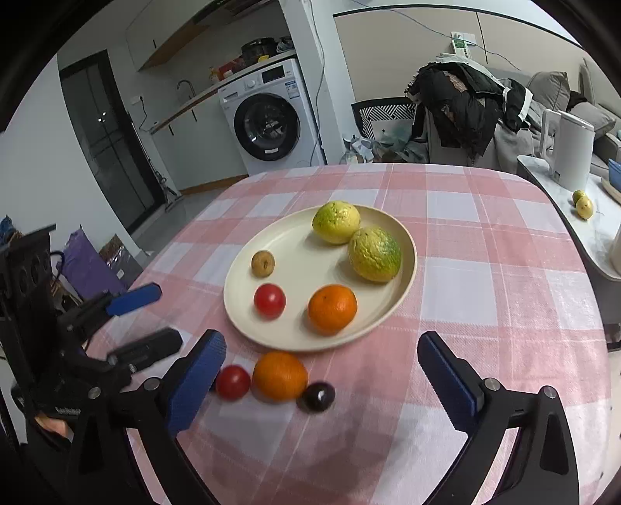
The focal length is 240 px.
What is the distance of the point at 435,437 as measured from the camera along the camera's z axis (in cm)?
11.7

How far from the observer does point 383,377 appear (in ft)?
0.525

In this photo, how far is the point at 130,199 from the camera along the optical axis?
1.734 meters

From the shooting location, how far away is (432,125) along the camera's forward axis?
0.838 metres

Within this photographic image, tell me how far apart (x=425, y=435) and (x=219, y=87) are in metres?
1.909

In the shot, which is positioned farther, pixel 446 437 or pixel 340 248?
pixel 340 248

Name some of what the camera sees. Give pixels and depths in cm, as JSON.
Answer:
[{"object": "cream plate", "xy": [294, 249], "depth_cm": 28.8}, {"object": "red tomato", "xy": [269, 300], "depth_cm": 20.5}, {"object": "dark plum", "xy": [318, 395], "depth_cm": 14.3}]

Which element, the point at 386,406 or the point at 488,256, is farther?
the point at 488,256

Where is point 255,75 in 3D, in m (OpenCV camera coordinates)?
(-0.393, -1.152, 1.029)

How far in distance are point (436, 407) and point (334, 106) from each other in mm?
1446

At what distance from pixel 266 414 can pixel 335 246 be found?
0.191 meters

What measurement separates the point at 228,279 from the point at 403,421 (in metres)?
0.214

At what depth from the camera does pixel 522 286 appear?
0.171 m

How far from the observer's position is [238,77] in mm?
1100

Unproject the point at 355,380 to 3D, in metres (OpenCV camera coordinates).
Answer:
(0.026, 0.084, 0.164)

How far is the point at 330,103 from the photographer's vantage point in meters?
1.116

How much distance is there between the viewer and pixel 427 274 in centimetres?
21.6

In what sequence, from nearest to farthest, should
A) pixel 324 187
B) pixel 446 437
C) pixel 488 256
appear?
pixel 446 437 → pixel 488 256 → pixel 324 187
